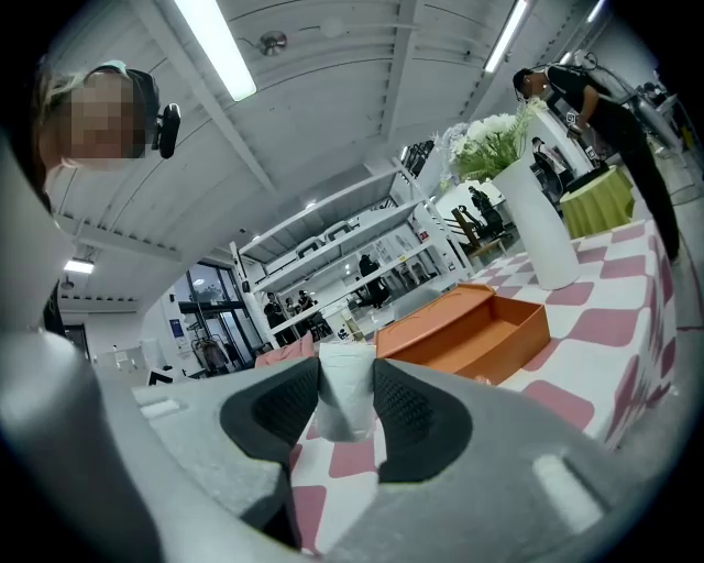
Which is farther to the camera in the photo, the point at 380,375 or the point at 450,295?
the point at 450,295

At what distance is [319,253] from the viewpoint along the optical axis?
57.89 inches

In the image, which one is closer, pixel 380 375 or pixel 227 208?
pixel 380 375

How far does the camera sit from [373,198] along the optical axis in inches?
77.48

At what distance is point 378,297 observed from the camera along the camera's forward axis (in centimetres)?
294.0

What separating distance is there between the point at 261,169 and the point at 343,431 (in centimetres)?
233.8

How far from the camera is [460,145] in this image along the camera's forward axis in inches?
8.70

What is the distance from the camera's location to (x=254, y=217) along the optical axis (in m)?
2.173

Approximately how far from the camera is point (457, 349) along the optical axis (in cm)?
26.0

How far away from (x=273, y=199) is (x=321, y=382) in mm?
2621

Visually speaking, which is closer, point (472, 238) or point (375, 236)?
point (375, 236)

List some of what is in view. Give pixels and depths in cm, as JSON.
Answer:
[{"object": "box", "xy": [473, 331], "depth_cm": 26.1}]

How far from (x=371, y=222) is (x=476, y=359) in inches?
58.54

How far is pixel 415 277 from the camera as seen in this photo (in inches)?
164.56

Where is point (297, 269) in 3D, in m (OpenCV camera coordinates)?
(-0.496, -0.077, 1.579)

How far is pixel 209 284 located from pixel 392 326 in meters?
7.046

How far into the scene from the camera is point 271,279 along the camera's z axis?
4.844 feet

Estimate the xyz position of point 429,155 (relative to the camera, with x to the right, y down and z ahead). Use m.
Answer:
(2.096, -3.167, 3.483)
